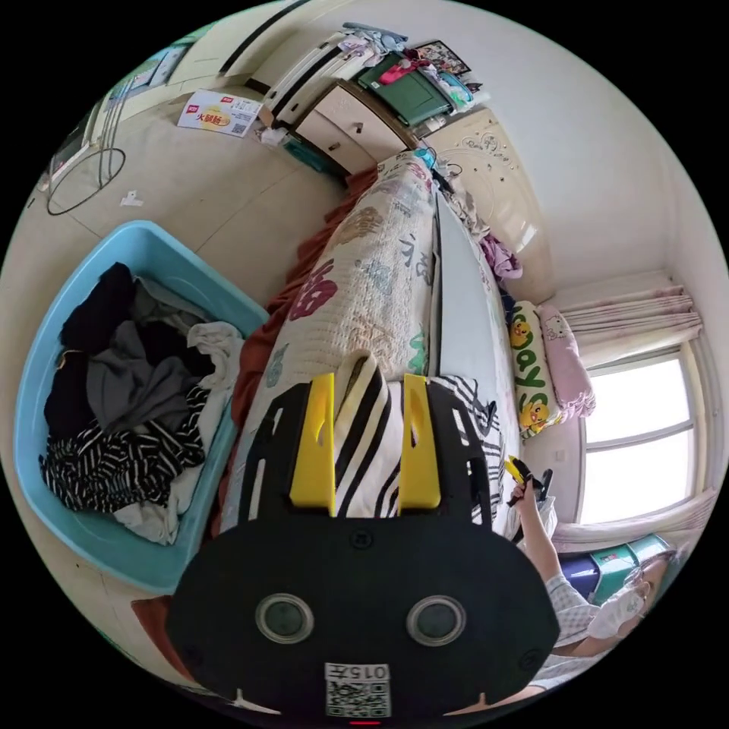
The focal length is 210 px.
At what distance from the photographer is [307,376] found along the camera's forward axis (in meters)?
0.22

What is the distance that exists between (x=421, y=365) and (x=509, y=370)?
3.680 feet

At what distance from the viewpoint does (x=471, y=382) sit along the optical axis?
406 millimetres

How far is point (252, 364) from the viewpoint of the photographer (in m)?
0.31

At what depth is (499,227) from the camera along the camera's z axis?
1.32 m

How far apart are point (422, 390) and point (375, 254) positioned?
0.30 metres

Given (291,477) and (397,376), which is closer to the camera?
(291,477)

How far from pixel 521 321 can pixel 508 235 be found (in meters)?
0.78

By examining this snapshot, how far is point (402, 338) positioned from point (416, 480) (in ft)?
0.85

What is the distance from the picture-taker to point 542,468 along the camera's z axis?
1349 mm

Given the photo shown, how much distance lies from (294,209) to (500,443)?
1.21m

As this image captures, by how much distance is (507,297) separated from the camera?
155.4 cm

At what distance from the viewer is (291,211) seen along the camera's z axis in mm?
730

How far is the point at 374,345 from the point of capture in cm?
26.8

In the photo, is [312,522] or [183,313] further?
[183,313]

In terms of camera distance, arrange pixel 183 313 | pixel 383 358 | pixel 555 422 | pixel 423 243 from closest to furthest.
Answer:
pixel 383 358, pixel 183 313, pixel 423 243, pixel 555 422

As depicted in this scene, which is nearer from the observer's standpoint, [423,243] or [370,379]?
[370,379]

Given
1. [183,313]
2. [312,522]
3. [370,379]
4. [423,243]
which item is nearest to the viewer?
[312,522]

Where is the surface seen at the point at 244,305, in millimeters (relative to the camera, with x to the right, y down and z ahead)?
(-218, -118, 333)

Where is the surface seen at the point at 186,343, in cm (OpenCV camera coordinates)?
(-40.7, -6.4, 37.5)

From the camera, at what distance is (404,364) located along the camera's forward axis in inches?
11.73

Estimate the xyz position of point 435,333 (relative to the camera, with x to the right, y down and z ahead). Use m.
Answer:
(0.125, -0.069, 0.372)
